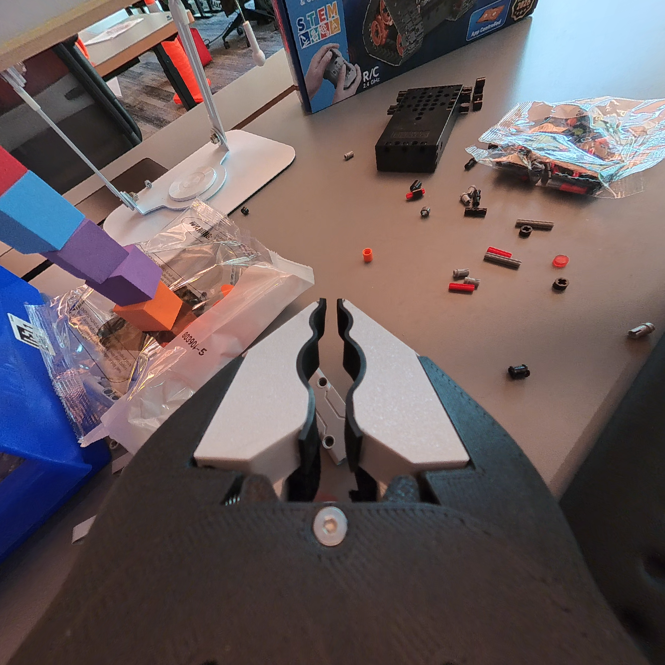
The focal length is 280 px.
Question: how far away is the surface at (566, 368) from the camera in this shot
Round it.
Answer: 16 cm, roughly.

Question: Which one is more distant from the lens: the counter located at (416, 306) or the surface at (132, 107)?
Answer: the surface at (132, 107)

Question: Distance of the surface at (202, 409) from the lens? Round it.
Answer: 8 cm or so.

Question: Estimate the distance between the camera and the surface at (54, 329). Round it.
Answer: It's about 22 cm away.

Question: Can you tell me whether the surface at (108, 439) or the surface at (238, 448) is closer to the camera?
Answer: The surface at (238, 448), by the look of it.

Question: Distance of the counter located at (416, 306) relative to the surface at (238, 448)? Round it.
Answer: I get 16 cm.

